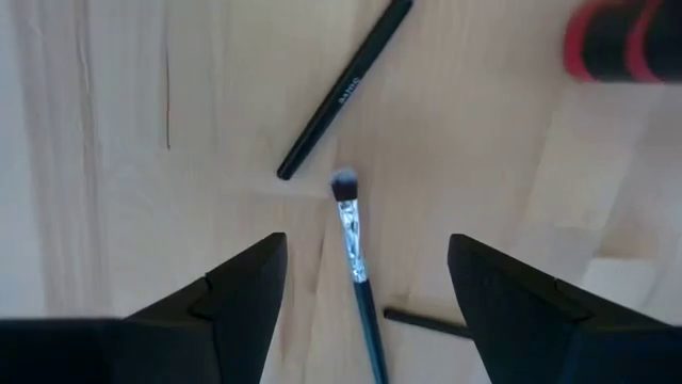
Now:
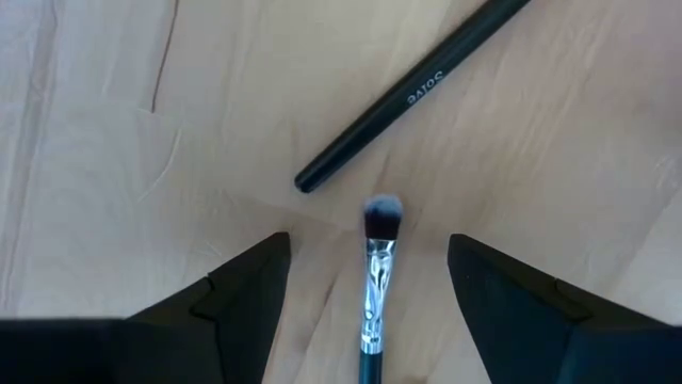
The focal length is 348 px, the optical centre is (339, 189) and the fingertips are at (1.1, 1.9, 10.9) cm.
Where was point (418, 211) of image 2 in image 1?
[369, 172]
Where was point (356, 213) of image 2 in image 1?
[325, 186]
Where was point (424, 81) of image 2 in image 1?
[347, 86]
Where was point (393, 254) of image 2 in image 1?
[358, 208]
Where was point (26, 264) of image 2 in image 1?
[109, 269]
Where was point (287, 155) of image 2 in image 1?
[266, 155]
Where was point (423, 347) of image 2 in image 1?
[398, 269]
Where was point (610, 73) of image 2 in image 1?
[481, 44]
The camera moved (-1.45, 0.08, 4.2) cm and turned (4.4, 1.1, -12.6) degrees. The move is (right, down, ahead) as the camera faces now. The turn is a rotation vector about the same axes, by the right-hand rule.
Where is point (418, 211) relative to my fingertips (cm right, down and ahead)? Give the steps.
In image 1: (369, 172)
Lens distortion: small
Without the rotation = (369, 172) rotated by (-4.4, -1.1, 12.6) degrees = (362, 205)
Shift in x = 362 - 418 = -56 px
Pixels from centre = 362 - 339 = 23 px
Depth = (focal length * move right - pixels from centre * move ahead) / shift = (348 * (-1.45) - 23 * 4.2) / (-56) = (-504.6 - 96.6) / (-56) = -601.2 / (-56) = 10.7 cm
Right of the camera = (x - centre x) * depth / focal length = (418 - 339) * 10.7 / 348 = 2.4 cm
Down from the camera = (y - centre y) * depth / focal length = (211 - 189) * 10.7 / 348 = 0.7 cm
From the fingertips = (right, down, depth) - fingertips = (2.4, 0.7, 10.7) - (1.1, 1.9, 10.9) = (1.3, -1.2, -0.2) cm
Between the fingers? maybe
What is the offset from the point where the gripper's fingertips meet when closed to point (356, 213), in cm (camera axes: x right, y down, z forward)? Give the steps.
In image 1: (325, 186)
Lens distortion: small
Without the rotation = (325, 186) rotated by (-4.4, -1.1, 12.6) degrees = (316, 209)
Shift in x = 316 - 356 = -40 px
Pixels from centre = 316 - 339 = -23 px
Depth = (focal length * move right - pixels from centre * move ahead) / shift = (348 * (-1.45) - (-23) * 4.2) / (-40) = (-504.6 - (-96.6)) / (-40) = -408 / (-40) = 10.2 cm
Right of the camera = (x - centre x) * depth / focal length = (356 - 339) * 10.2 / 348 = 0.5 cm
Down from the camera = (y - centre y) * depth / focal length = (213 - 189) * 10.2 / 348 = 0.7 cm
From the fingertips = (right, down, depth) - fingertips = (0.5, 0.7, 10.2) - (1.1, 1.9, 10.9) = (-0.6, -1.2, -0.7) cm
Between the fingers? maybe
